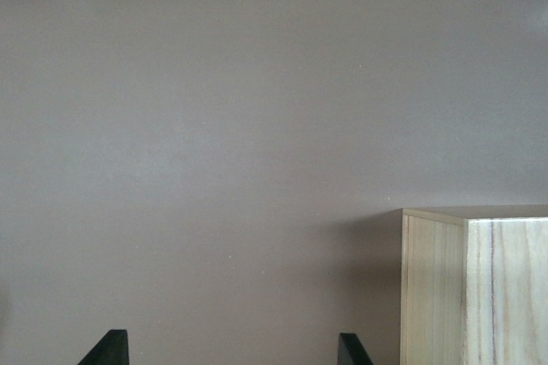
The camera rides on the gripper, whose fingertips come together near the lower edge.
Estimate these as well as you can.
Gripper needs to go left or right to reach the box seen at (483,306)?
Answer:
The answer is right.
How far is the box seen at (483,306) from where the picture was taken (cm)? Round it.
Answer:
Roughly 43 centimeters from the viewpoint.
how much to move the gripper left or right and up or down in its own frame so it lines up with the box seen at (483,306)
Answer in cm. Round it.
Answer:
Shift 29 centimeters right and 7 centimeters down.
